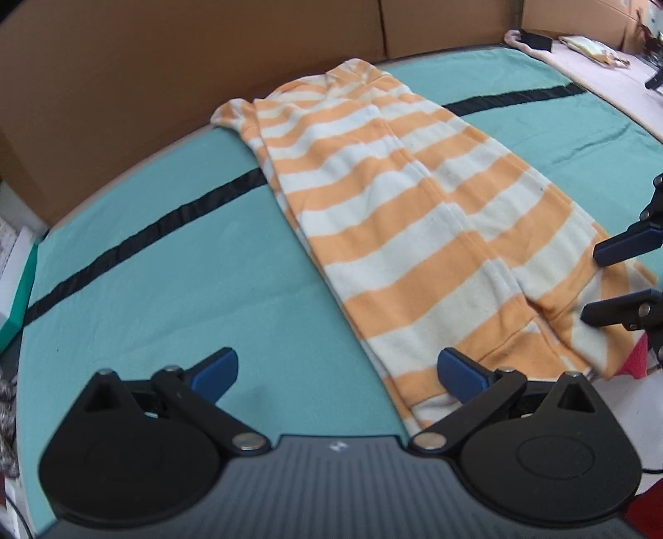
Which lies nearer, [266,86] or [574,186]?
[574,186]

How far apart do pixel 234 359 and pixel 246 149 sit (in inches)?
10.08

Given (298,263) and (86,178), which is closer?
(298,263)

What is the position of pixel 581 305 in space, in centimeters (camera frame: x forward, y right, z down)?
(13.6, 13.7, 1.6)

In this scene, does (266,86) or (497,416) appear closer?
(497,416)

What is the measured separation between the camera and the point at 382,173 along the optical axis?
0.213 metres

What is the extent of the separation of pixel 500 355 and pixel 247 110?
1.227 ft

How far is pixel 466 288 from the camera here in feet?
0.520

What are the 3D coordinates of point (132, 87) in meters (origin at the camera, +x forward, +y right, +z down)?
(0.289, -0.286, -0.259)

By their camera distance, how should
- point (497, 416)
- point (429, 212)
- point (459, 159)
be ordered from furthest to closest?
point (459, 159), point (429, 212), point (497, 416)

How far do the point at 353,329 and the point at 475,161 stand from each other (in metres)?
0.166

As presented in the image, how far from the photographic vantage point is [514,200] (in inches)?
7.48

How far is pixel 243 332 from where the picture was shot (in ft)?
0.609

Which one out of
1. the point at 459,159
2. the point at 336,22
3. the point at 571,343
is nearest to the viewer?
the point at 571,343

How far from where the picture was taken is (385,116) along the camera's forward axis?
263 mm

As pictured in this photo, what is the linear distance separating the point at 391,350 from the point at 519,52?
1.888 ft

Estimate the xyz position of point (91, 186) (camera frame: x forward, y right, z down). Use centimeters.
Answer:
(36.0, -40.5, -14.6)

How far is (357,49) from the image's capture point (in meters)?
0.383

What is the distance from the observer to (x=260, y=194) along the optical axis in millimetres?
257

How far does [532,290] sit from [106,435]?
194 mm

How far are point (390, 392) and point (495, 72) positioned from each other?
46.3cm

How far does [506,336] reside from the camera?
0.450ft

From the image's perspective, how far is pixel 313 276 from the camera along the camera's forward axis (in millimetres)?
199
